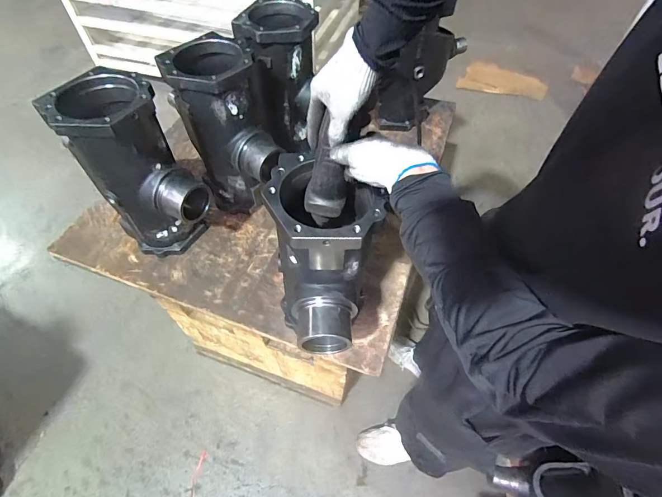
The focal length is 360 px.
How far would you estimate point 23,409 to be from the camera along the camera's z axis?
1161mm

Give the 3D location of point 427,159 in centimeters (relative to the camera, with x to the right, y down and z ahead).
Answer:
(10.8, -9.9, 39.9)

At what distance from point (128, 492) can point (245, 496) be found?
34.2 cm

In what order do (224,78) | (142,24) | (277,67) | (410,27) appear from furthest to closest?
1. (142,24)
2. (277,67)
3. (224,78)
4. (410,27)

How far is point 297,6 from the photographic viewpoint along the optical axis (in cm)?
91.6

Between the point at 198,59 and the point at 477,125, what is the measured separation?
1.702m

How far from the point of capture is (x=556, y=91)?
2257 mm

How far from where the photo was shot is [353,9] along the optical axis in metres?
2.169

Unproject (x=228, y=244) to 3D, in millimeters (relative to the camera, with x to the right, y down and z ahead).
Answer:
(-284, -12, 984)

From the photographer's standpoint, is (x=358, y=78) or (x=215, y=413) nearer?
(x=358, y=78)

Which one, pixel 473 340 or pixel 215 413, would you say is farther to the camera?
pixel 215 413

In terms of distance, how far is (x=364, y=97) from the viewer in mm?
413

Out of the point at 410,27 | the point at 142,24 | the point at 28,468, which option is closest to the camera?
the point at 410,27

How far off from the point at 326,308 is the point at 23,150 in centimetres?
238.1

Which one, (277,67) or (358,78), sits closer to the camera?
(358,78)

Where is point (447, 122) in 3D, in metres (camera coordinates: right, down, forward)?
(0.415, -0.451, 1.274)

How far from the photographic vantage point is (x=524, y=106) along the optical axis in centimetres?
216.6

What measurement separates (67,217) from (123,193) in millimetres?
1265

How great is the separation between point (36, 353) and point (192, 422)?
662 millimetres

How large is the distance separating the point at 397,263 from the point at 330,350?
0.377m

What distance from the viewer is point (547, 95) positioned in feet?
7.350

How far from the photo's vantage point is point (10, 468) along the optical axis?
107.6cm

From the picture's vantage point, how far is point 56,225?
1.687 metres
